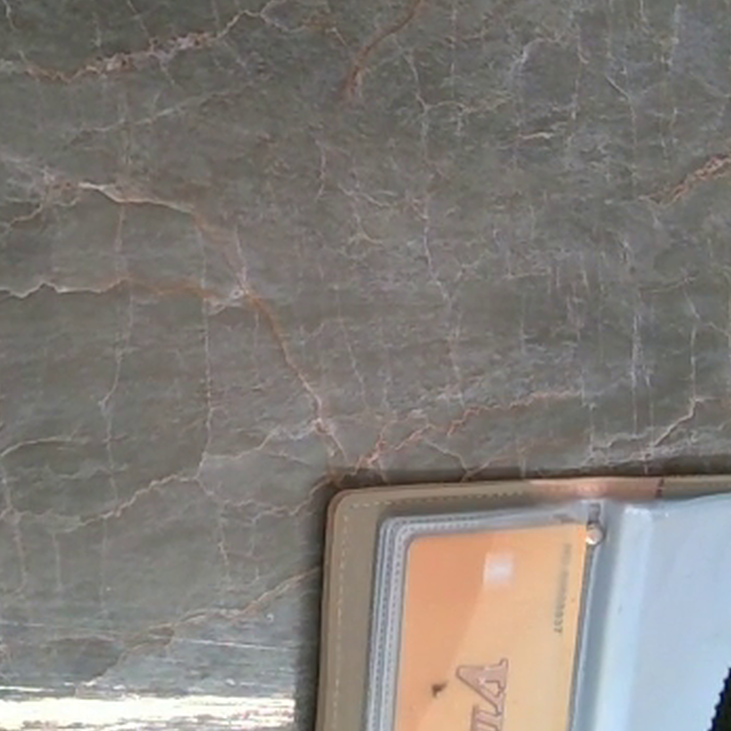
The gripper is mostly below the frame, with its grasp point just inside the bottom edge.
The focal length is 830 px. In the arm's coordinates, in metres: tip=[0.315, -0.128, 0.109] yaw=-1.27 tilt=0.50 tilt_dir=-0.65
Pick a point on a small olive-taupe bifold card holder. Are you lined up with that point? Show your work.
Small olive-taupe bifold card holder: at (687, 629)
Where the gripper would land: (134, 492)
Offset right in the image ≈ 0.151 m
Offset up in the image ≈ -0.055 m
Image right, in the arm's axes = (cos(yaw), sin(yaw)) = (cos(-1.27), sin(-1.27)) = (0.296, -0.955)
Image up, in the arm's axes = (-sin(yaw), cos(yaw)) = (0.955, 0.296)
Move = offset right × image right + offset up × image up = 0.151 × (0.296, -0.955) + (-0.055) × (0.955, 0.296) = (-0.008, -0.160) m
Target = tip + move = (0.315, -0.128) + (-0.008, -0.160) = (0.307, -0.288) m
Distance to move = √((-0.008)² + (-0.160)²) = 0.160 m
Lined up (within 0.02 m)? 0.160 ≥ 0.02, so no
